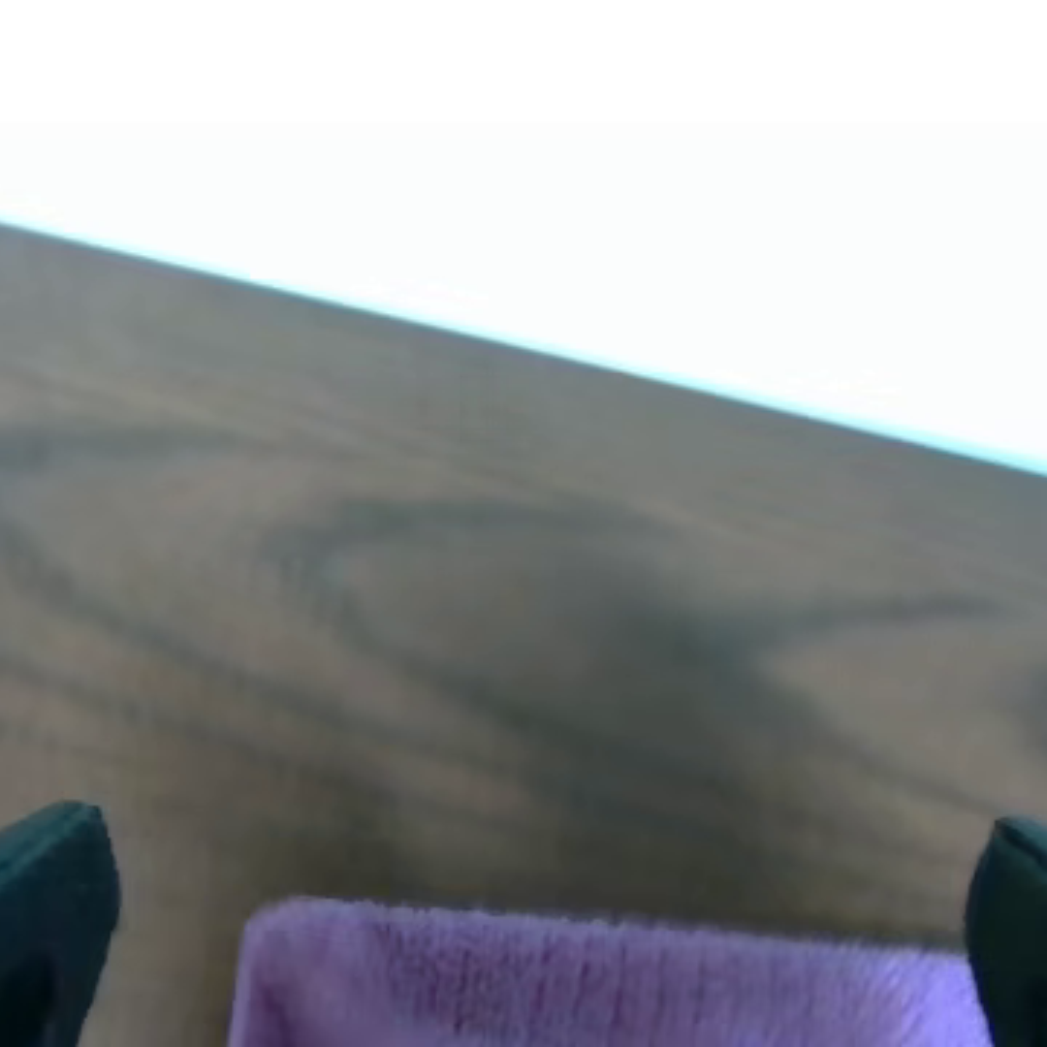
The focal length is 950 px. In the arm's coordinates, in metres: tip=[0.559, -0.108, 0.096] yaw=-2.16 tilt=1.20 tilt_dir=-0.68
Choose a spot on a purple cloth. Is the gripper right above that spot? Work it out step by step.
Purple cloth: pixel (364, 975)
Going straight down, the gripper lands: below the image
Error right in the image ≈ -0.008 m
Error up in the image ≈ 0.015 m
Image right, in the arm's axes = (cos(yaw), sin(yaw)) = (cos(-2.16), sin(-2.16)) = (-0.556, -0.831)
Image up, in the arm's axes = (-sin(yaw), cos(yaw)) = (0.831, -0.556)
Move = error right × image right + error up × image up = -0.008 × (-0.556, -0.831) + 0.015 × (0.831, -0.556) = (0.017, -0.002) m
Goal = tip + move = (0.559, -0.108) + (0.017, -0.002) = (0.576, -0.110) m
Distance to move = √(0.017² + (-0.002)²) = 0.017 m
Lined up (within 0.02 m)? 0.017 < 0.02, so yes
